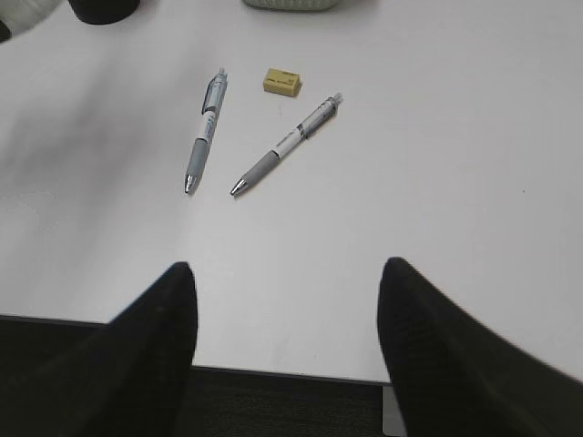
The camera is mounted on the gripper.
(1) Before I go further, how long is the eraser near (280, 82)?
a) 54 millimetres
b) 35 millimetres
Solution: b
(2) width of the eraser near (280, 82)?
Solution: 23 millimetres
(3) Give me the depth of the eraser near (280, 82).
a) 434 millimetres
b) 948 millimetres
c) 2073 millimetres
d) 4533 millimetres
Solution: a
